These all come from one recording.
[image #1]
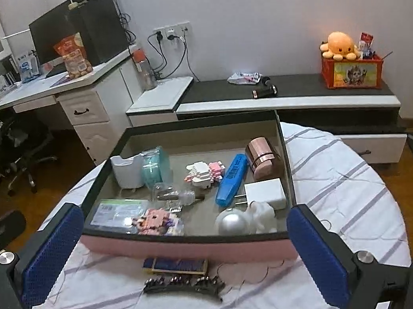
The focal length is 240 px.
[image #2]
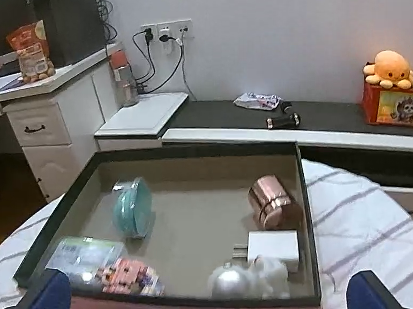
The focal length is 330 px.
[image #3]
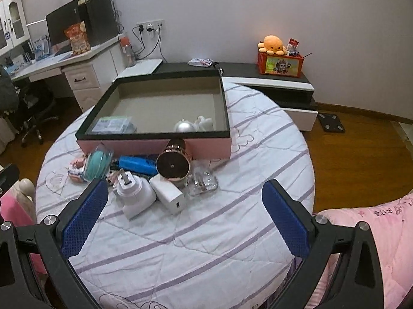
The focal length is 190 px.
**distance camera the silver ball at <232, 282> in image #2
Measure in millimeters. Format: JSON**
{"answer_mm": 259}

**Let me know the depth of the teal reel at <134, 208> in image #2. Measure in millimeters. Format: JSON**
{"answer_mm": 355}

